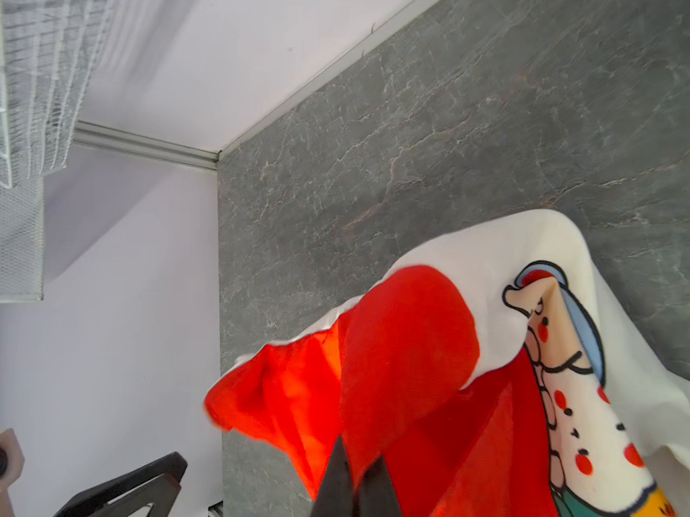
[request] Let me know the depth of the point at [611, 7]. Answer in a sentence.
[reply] The point at [611, 7] lies at roughly 22.9 centimetres from the camera.
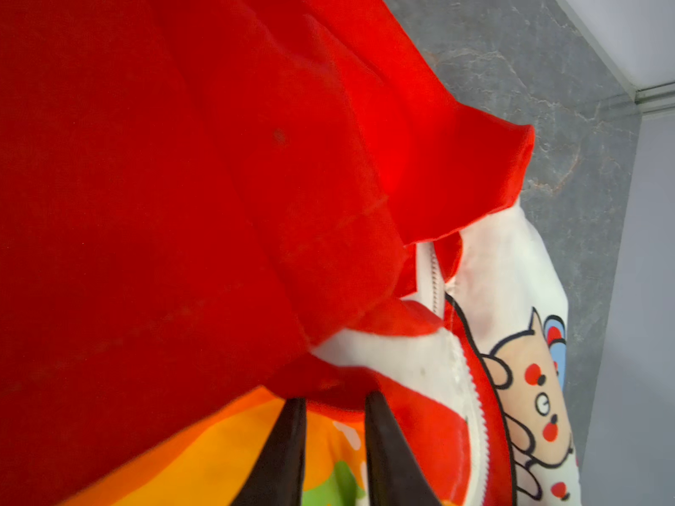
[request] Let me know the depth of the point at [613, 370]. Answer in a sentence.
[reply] The point at [613, 370] lies at roughly 46.7 centimetres from the camera.
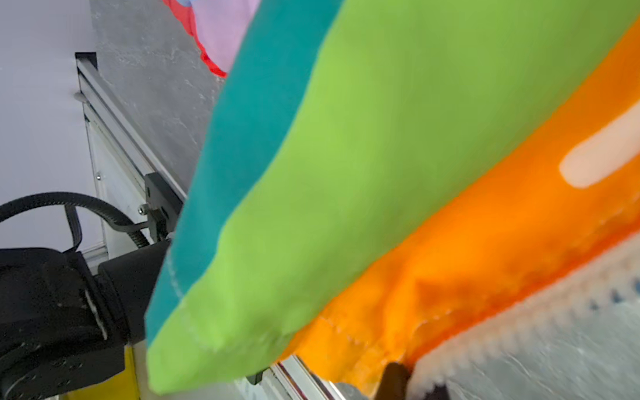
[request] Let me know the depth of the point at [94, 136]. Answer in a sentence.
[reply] The point at [94, 136] lies at roughly 56.4 centimetres from the camera.
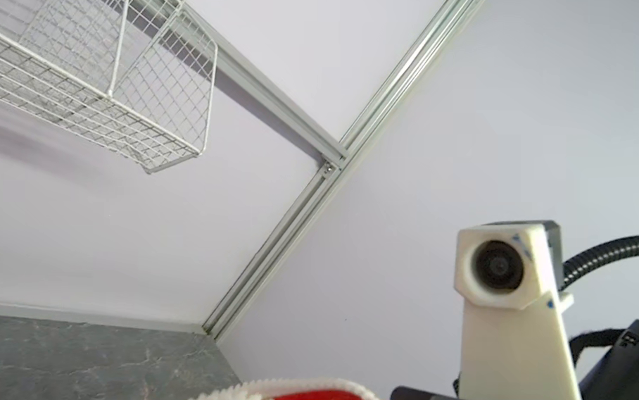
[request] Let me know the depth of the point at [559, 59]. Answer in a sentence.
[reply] The point at [559, 59] lies at roughly 76.2 centimetres from the camera.
